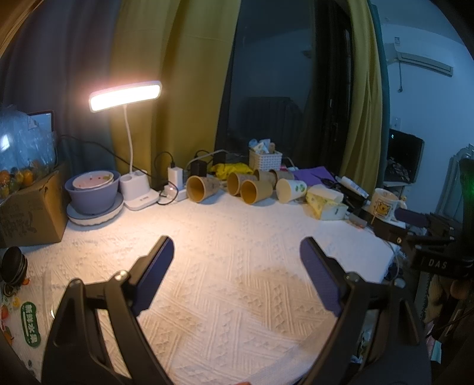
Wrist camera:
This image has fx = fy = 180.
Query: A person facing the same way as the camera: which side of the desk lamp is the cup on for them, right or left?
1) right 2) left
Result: 1) right
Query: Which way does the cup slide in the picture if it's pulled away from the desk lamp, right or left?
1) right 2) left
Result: 1) right
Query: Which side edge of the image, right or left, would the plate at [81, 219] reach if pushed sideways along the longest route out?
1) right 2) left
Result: 1) right
